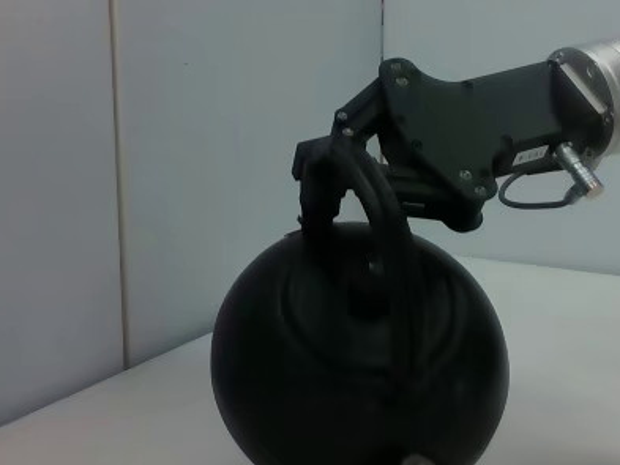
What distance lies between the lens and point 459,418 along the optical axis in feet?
1.214

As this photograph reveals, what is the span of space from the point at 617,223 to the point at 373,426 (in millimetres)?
587

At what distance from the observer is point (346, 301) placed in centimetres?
37.7

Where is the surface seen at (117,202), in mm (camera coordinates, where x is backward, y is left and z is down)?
(-645, 130, -20)

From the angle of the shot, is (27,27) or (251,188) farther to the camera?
(251,188)

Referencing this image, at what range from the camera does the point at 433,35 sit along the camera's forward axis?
92.3 centimetres

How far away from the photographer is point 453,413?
368mm

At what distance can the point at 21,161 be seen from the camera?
56.8 centimetres

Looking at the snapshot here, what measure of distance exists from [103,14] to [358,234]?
11.73 inches

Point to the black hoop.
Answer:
(387, 224)

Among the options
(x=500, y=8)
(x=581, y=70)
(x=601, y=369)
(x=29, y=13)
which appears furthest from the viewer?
(x=500, y=8)

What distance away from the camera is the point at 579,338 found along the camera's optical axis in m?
0.722

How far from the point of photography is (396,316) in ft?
1.185

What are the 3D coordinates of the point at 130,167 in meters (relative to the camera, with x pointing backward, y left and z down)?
(-0.651, 0.123, -0.044)

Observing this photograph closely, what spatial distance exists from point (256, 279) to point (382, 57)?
59.3cm

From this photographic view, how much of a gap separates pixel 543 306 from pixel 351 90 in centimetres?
26.6

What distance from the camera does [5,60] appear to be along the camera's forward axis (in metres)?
0.549

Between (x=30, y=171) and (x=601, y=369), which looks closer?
(x=30, y=171)
